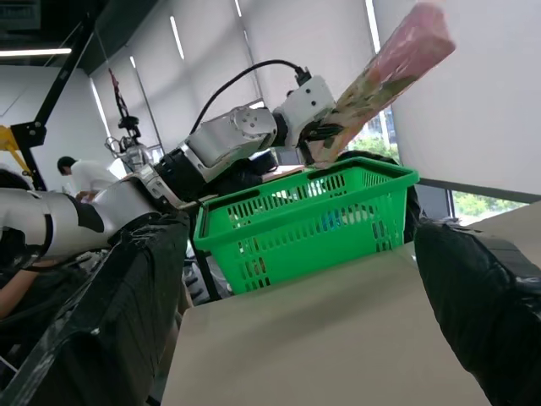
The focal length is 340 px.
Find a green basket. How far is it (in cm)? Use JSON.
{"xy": [290, 227], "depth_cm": 57.3}
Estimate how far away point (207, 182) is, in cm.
41.9
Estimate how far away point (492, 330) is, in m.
0.066
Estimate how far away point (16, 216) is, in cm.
29.1
